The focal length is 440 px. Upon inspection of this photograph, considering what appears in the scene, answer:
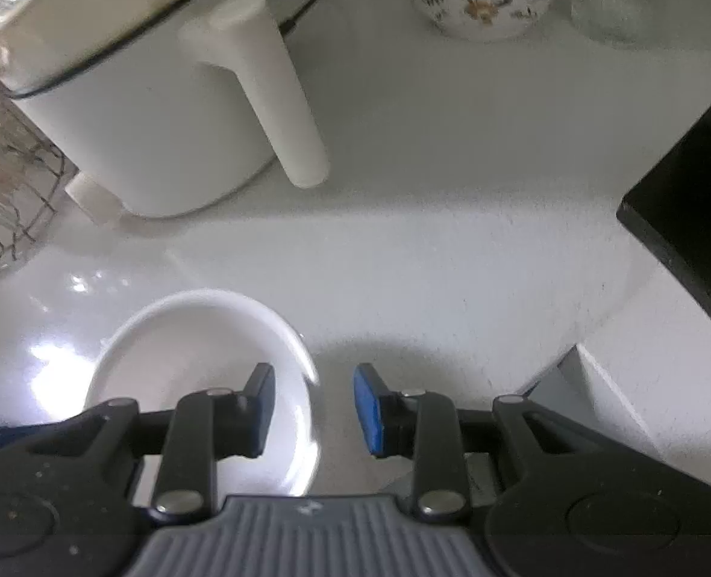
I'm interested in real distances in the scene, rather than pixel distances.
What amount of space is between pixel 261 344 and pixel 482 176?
0.519 feet

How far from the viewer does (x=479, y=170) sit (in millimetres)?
247

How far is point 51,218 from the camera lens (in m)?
0.32

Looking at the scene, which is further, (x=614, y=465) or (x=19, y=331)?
(x=19, y=331)

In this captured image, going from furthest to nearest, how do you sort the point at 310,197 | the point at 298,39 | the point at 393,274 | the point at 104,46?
1. the point at 298,39
2. the point at 310,197
3. the point at 393,274
4. the point at 104,46

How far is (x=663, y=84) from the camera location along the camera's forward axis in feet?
0.81

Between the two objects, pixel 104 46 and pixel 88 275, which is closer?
pixel 104 46

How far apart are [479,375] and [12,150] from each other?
0.36 metres

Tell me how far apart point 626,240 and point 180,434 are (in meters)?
0.23

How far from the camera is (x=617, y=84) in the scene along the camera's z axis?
256 millimetres

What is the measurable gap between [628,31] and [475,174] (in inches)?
8.24

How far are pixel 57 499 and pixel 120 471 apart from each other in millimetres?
20

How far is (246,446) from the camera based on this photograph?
0.313 ft

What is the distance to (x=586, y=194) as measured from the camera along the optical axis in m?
0.23

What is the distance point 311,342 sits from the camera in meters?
0.22

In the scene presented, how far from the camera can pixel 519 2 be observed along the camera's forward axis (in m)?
0.24

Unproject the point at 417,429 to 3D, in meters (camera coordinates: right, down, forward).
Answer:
(0.012, 0.027, 0.083)

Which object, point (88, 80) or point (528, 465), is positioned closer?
point (528, 465)

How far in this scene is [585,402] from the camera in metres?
0.20

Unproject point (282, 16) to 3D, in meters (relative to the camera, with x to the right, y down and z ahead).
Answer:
(-0.066, -0.266, 0.376)

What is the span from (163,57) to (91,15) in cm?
4.3

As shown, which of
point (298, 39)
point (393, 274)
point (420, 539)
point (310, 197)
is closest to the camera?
point (420, 539)

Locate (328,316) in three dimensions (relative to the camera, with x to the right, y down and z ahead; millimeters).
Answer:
(-14, 14, 226)
